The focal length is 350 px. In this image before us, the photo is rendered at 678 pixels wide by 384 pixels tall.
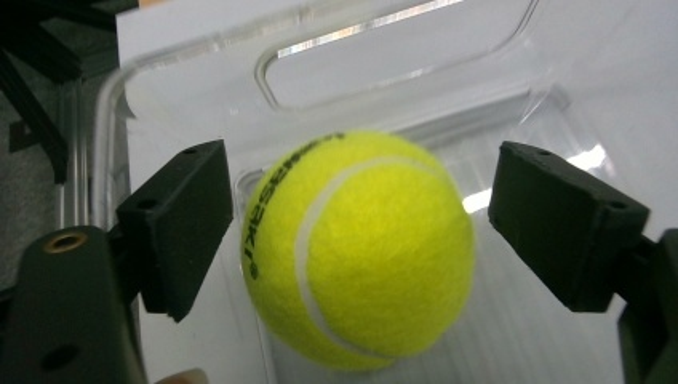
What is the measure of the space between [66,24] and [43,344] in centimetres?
147.7

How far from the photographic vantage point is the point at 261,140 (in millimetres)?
162

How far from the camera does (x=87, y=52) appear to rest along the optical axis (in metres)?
1.077

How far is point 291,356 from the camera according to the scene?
0.427 ft

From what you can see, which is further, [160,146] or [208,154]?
[160,146]

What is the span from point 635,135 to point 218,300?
183mm

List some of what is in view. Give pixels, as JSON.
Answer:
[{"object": "glossy clear plastic tray", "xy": [192, 55]}, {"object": "fuzzy yellow felt tennis ball", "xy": [357, 248]}]

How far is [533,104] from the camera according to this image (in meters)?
0.151

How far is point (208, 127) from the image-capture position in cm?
16.8

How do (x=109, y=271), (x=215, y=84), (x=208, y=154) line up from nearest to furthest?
(x=109, y=271)
(x=208, y=154)
(x=215, y=84)

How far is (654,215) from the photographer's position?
0.130 metres

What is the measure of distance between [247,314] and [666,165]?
17.5 cm

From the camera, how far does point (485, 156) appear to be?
146 millimetres

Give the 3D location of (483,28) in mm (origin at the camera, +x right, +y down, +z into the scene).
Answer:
(70, -80, 167)

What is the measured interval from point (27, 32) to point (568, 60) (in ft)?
4.165

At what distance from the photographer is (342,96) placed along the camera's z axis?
6.45 inches

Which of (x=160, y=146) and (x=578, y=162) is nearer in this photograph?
(x=578, y=162)

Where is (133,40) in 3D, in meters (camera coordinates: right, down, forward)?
(-0.116, -0.086, 0.195)
